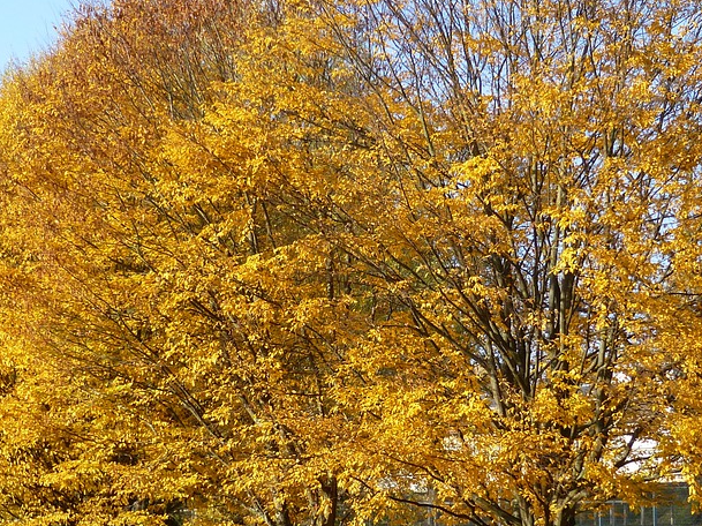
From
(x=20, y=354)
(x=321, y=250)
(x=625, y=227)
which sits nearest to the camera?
(x=625, y=227)

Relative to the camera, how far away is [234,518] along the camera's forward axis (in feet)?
72.9

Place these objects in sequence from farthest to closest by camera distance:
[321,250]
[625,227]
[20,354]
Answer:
1. [20,354]
2. [321,250]
3. [625,227]

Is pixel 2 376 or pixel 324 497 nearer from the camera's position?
pixel 324 497

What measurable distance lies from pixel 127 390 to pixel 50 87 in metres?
5.26

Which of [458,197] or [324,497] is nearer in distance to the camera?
[458,197]

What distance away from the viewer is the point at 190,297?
1673 centimetres

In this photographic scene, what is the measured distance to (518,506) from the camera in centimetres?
1630

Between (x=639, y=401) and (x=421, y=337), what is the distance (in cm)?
301

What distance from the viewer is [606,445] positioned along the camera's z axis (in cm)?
1490

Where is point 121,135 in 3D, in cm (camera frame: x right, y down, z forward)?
(-328, -182, 1769)

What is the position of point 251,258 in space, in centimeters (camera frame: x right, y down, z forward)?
(-126, -5, 1561)

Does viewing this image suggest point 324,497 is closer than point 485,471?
No

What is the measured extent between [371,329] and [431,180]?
6.68 ft

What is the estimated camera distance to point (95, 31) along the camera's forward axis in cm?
1986

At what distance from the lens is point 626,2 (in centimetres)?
1498

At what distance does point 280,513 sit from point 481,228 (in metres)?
6.55

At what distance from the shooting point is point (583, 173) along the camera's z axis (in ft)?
48.7

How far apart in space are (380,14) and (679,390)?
20.5 ft

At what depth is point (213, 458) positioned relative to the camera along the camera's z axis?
18.7m

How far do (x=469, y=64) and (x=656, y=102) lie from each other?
2466 mm

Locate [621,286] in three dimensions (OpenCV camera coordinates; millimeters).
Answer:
(2969, 260, 13325)

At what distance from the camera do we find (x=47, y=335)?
60.4 ft
